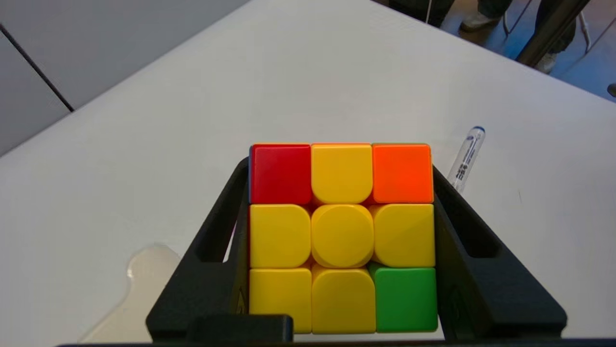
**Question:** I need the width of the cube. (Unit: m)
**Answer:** 0.019 metres.

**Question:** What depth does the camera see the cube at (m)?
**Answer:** 0.096 metres.

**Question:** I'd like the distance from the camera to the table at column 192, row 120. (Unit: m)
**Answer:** 0.324 metres.

